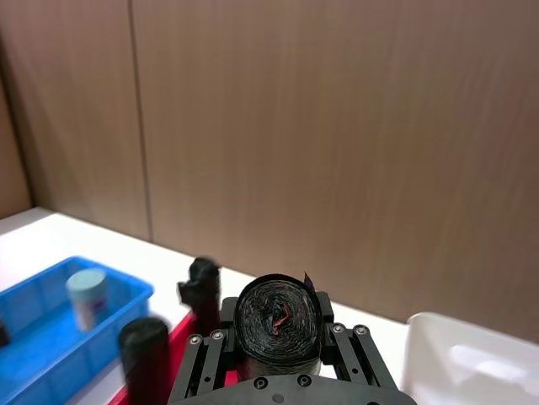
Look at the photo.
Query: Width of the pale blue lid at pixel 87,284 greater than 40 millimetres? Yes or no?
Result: Yes.
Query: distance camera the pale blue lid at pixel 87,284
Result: 46.4 centimetres.
